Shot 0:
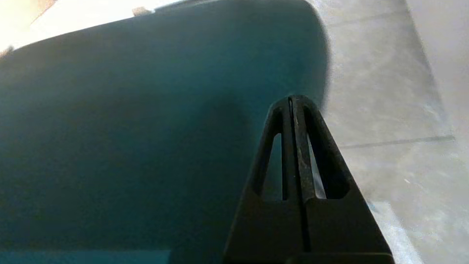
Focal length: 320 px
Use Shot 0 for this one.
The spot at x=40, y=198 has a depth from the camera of 227 millimeters.
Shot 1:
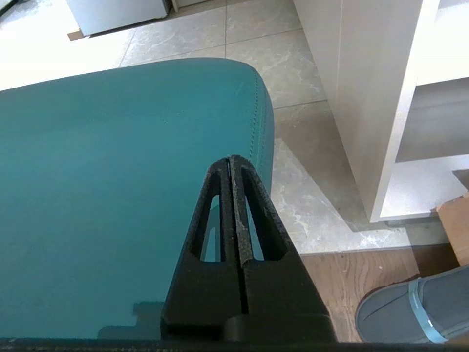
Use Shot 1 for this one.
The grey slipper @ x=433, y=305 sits 579 millimeters from the camera.
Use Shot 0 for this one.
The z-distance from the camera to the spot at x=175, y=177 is 198 millimeters.
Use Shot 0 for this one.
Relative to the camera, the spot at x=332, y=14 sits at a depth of 1308 millimeters.
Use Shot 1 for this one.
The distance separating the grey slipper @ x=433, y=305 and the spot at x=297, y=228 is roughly 347 millimeters.
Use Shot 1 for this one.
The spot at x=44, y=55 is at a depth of 2071 millimeters.
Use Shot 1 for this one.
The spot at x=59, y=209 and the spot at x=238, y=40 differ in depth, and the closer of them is the spot at x=59, y=209.
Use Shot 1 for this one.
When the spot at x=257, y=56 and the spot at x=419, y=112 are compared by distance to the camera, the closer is the spot at x=419, y=112.
